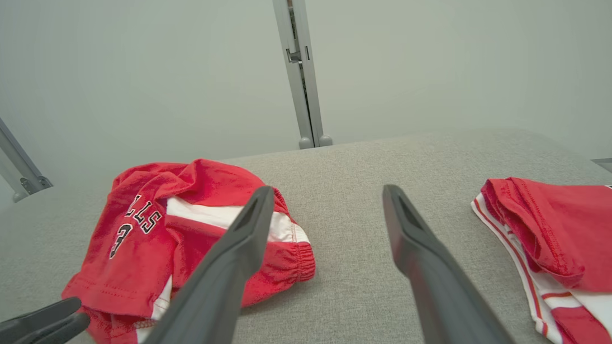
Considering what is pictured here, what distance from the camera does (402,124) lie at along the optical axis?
82.6 centimetres

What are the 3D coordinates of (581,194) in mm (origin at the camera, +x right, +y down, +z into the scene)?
(287, 23, 266)

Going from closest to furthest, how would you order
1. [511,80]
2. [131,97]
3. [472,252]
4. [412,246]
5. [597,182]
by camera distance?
[412,246]
[472,252]
[597,182]
[511,80]
[131,97]

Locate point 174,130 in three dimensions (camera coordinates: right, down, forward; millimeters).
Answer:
(-419, -132, 893)

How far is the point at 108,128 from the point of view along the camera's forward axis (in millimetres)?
903

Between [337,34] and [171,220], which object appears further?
[337,34]

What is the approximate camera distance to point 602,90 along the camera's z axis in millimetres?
693

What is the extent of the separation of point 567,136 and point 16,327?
3.805 ft

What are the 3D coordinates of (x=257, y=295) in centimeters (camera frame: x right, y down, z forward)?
(-4.2, 10.8, 24.2)

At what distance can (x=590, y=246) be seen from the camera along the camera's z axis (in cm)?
21.6

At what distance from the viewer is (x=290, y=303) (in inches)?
9.99

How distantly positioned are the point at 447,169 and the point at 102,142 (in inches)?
40.92

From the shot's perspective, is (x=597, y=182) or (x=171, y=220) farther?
(x=597, y=182)

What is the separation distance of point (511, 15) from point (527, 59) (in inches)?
4.92

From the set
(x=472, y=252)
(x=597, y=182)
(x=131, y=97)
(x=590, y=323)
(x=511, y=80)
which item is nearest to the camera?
(x=590, y=323)

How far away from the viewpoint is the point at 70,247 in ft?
1.23

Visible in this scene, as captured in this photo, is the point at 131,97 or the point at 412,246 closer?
the point at 412,246

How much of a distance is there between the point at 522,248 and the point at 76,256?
514 millimetres

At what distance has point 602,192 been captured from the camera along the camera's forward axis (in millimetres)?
266

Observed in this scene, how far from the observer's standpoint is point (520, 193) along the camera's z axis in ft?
0.86

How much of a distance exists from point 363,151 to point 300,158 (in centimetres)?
11.0

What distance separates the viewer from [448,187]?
349 millimetres

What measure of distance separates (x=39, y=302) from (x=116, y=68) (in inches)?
28.10
